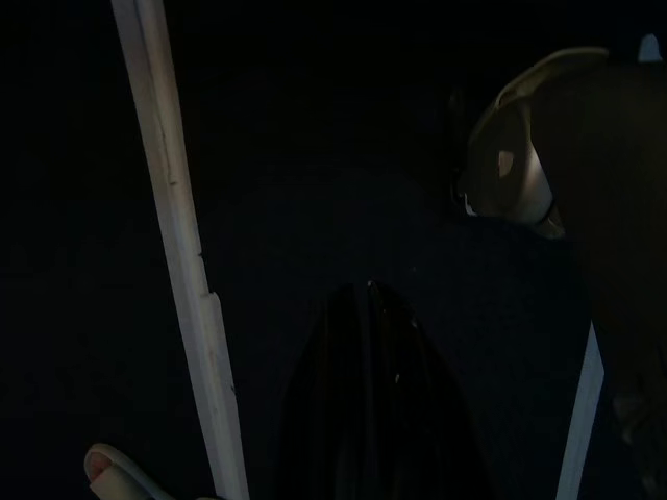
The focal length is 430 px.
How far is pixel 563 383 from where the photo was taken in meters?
0.658

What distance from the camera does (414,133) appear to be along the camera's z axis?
546 millimetres

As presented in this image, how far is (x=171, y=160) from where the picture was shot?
59.5 cm

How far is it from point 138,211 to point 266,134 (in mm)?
234

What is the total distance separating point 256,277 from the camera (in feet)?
2.130

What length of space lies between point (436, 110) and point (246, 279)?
14.29 inches

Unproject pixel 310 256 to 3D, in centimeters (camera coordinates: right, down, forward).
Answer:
(-3.9, 1.2, 61.7)

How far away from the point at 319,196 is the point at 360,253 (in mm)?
100

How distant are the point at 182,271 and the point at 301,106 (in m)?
0.313

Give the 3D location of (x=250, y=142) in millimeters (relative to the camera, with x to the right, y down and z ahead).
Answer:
(-117, -144, 573)

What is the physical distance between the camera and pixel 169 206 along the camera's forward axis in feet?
2.027

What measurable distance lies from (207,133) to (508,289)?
474mm

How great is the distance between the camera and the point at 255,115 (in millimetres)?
560

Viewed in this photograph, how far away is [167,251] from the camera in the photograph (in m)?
0.650

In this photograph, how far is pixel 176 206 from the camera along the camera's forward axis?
61.6 cm

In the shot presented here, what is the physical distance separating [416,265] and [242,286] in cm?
26.7

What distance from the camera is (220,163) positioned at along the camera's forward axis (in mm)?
587

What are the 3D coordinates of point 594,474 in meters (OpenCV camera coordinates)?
(0.441, 0.389, 0.722)

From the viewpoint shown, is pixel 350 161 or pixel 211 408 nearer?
pixel 350 161
